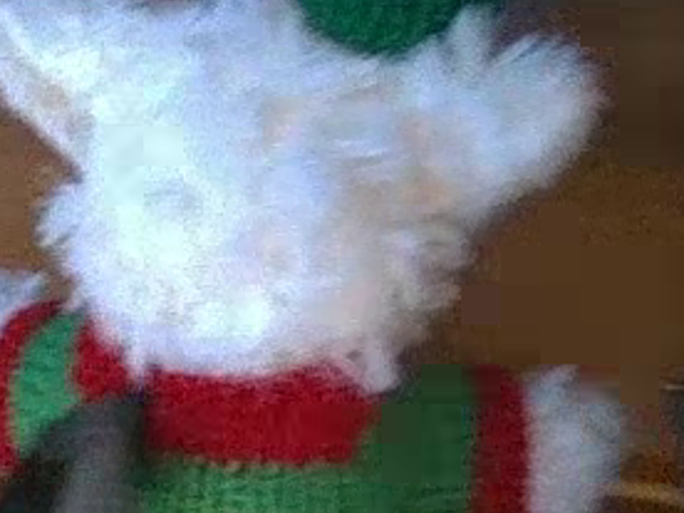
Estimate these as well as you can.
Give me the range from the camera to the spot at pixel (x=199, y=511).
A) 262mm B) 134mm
B
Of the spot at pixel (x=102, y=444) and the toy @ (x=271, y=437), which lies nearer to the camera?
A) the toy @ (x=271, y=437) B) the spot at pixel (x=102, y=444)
B
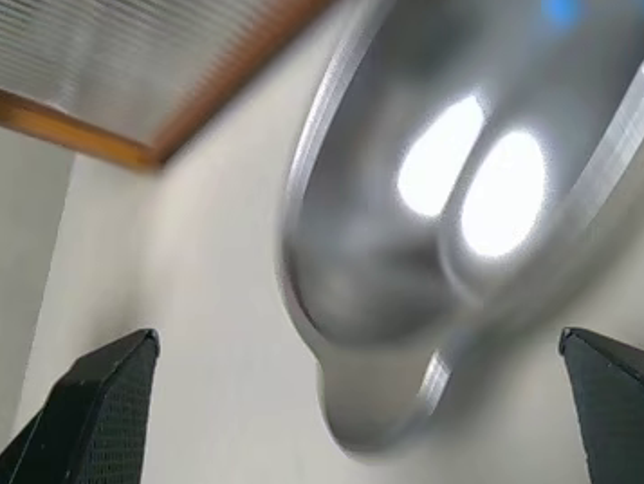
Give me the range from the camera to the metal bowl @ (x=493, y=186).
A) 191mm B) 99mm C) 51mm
A
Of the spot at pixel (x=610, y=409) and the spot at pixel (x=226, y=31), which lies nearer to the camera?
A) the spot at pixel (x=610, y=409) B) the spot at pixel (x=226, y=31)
A
